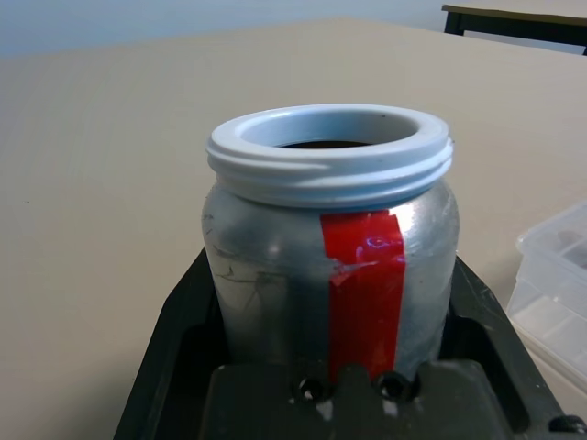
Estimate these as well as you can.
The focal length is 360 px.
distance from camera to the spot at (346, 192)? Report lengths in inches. Approx. 2.5 inches.
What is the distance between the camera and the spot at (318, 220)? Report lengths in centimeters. Approx. 6.5 centimeters.
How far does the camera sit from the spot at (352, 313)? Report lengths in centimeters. Approx. 6.7 centimeters.
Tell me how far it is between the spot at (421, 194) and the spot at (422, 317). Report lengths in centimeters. Approx. 2.5 centimeters.
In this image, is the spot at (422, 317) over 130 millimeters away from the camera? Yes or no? No.
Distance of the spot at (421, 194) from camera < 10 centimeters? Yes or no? Yes.
